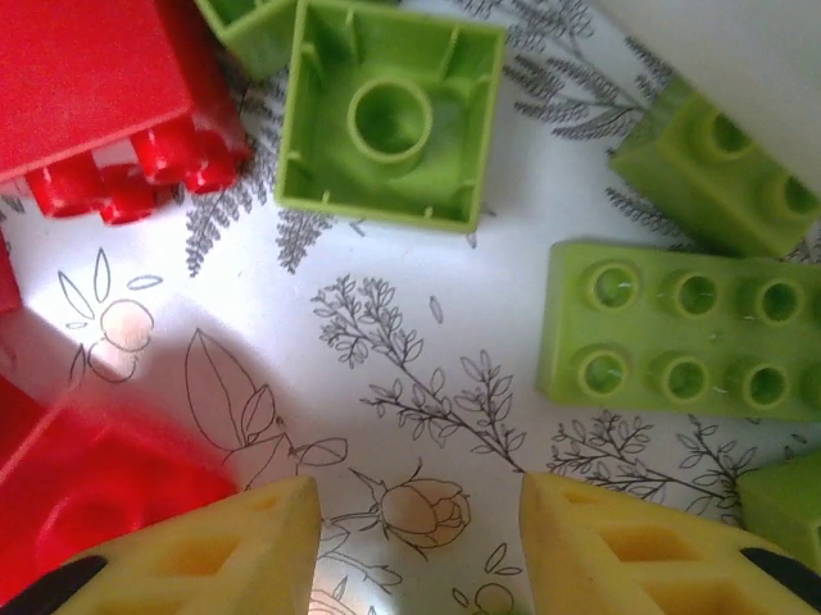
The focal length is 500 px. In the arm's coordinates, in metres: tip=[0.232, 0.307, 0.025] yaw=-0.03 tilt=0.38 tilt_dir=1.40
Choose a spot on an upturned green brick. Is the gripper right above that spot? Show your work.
Upturned green brick: at (391, 115)
Where the gripper would land: (416, 471)
Error right in the image: about -0.003 m
Error up in the image: about 0.069 m
Image right, in the arm's axes = (cos(yaw), sin(yaw)) = (cos(-0.03), sin(-0.03)) = (1.000, -0.030)
Image up, in the arm's axes = (-sin(yaw), cos(yaw)) = (0.030, 1.000)
Move = error right * image right + error up * image up = -0.003 * (1.000, -0.030) + 0.069 * (0.030, 1.000) = (-0.001, 0.069) m
Goal = tip + move = (0.232, 0.307) + (-0.001, 0.069) = (0.231, 0.376) m
Length of the move = sqrt((-0.001)^2 + 0.069^2) = 0.069 m
Lined up (within 0.02 m)? 0.069 >= 0.02, so no
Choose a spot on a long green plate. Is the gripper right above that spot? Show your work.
Long green plate: at (680, 340)
Where the gripper would land: (416, 471)
Error right in the image: about 0.051 m
Error up in the image: about 0.028 m
Image right, in the arm's axes = (cos(yaw), sin(yaw)) = (cos(-0.03), sin(-0.03)) = (1.000, -0.030)
Image up, in the arm's axes = (-sin(yaw), cos(yaw)) = (0.030, 1.000)
Move = error right * image right + error up * image up = 0.051 * (1.000, -0.030) + 0.028 * (0.030, 1.000) = (0.052, 0.026) m
Goal = tip + move = (0.232, 0.307) + (0.052, 0.026) = (0.284, 0.333) m
Length of the move = sqrt(0.052^2 + 0.026^2) = 0.058 m
Lined up (within 0.02 m)? 0.058 >= 0.02, so no
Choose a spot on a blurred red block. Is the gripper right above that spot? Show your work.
Blurred red block: at (90, 487)
Where the gripper would land: (416, 471)
Error right in the image: about -0.062 m
Error up in the image: about 0.002 m
Image right, in the arm's axes = (cos(yaw), sin(yaw)) = (cos(-0.03), sin(-0.03)) = (1.000, -0.030)
Image up, in the arm's axes = (-sin(yaw), cos(yaw)) = (0.030, 1.000)
Move = error right * image right + error up * image up = -0.062 * (1.000, -0.030) + 0.002 * (0.030, 1.000) = (-0.062, 0.004) m
Goal = tip + move = (0.232, 0.307) + (-0.062, 0.004) = (0.170, 0.311) m
Length of the move = sqrt((-0.062)^2 + 0.004^2) = 0.062 m
Lined up (within 0.02 m)? 0.062 >= 0.02, so no
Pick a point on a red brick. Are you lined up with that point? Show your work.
Red brick: at (103, 90)
Where the gripper would land: (416, 471)
Error right in the image: about -0.042 m
Error up in the image: about 0.067 m
Image right, in the arm's axes = (cos(yaw), sin(yaw)) = (cos(-0.03), sin(-0.03)) = (1.000, -0.030)
Image up, in the arm's axes = (-sin(yaw), cos(yaw)) = (0.030, 1.000)
Move = error right * image right + error up * image up = -0.042 * (1.000, -0.030) + 0.067 * (0.030, 1.000) = (-0.040, 0.068) m
Goal = tip + move = (0.232, 0.307) + (-0.040, 0.068) = (0.192, 0.375) m
Length of the move = sqrt((-0.040)^2 + 0.068^2) = 0.079 m
Lined up (within 0.02 m)? 0.079 >= 0.02, so no
